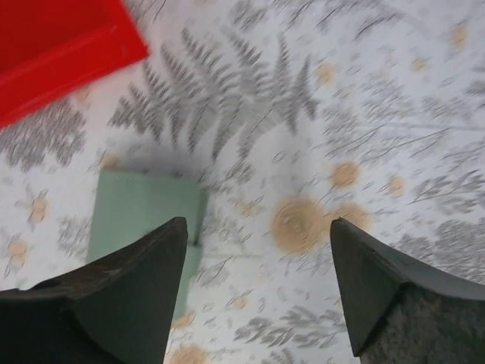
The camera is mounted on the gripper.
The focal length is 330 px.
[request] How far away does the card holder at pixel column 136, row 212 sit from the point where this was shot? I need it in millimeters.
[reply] roughly 249 mm
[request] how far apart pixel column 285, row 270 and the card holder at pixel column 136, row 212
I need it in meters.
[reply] roughly 0.124 m
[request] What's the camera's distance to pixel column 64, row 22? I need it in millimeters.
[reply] roughly 239 mm
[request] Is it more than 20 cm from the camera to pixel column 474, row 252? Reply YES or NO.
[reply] YES
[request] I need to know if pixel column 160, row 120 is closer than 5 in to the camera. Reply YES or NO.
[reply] NO
